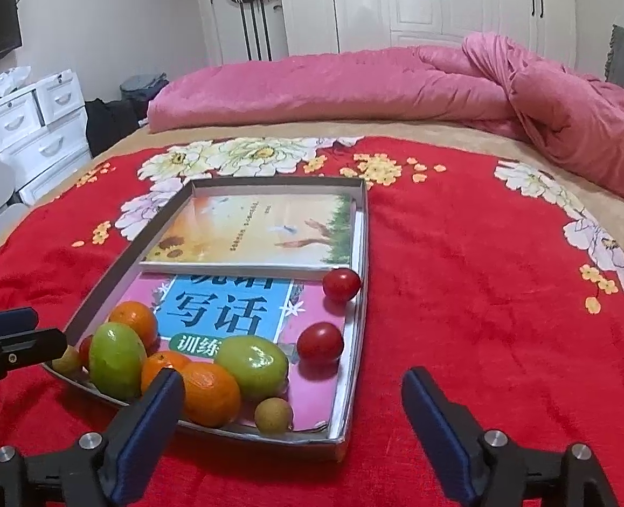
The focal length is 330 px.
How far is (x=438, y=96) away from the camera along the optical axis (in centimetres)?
63.2

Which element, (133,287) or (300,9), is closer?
(133,287)

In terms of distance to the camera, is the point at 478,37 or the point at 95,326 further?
the point at 478,37

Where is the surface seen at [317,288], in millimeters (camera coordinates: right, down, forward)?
(4, 29, 275)

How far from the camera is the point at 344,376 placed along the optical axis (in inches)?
8.12

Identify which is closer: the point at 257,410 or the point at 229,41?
the point at 257,410

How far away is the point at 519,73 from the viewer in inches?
18.33

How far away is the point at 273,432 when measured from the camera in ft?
0.527

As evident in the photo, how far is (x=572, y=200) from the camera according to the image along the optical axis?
0.347 meters

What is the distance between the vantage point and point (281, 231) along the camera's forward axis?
331 mm

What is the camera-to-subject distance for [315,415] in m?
0.184

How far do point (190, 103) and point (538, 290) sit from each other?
0.826m

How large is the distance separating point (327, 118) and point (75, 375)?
2.212ft

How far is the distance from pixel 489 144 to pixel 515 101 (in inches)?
4.47

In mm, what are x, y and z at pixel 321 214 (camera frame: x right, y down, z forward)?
(11, -42, 354)

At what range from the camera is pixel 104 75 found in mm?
1689

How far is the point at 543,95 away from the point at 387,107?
33.7 cm
